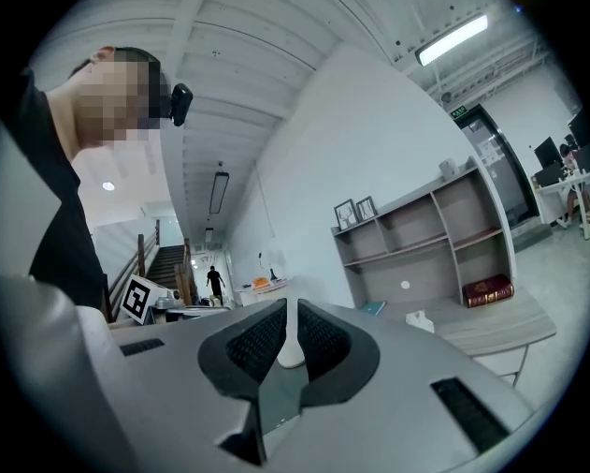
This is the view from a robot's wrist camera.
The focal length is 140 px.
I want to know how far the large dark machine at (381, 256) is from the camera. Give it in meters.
no large dark machine in this image
Is there a shelf in view? Write 1 for yes and 0 for no.
1
2 m — is point (287, 219) closer than that to the camera? Write 1 for yes and 0 for no.
1
Find the distance between point (309, 296) and the camera. Give it in meters.
about 1.41 m
